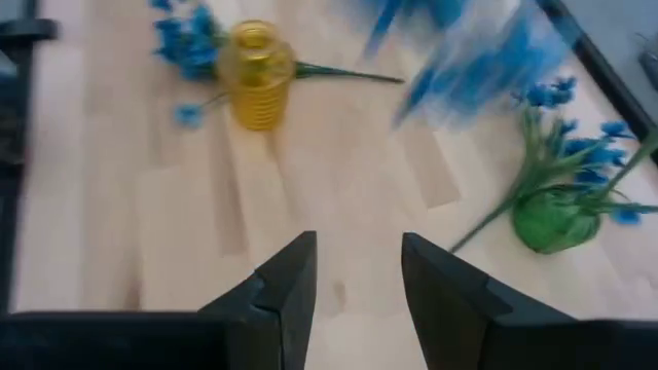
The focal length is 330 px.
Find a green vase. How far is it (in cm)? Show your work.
Location: (553, 224)
Edge pixels: (546, 190), (565, 248)
Size in pixels = √((565 − 546)² + (248 − 190)²) = 61 px
Actual size ≈ 6.0 cm
Depth = focal length × actual size ÷ size in pixels = 330 × 6.0 ÷ 61 = 32.5 cm
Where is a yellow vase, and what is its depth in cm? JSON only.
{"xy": [257, 58], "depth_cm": 28.5}
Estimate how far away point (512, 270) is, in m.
0.345
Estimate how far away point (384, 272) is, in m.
0.321
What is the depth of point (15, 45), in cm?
36.1
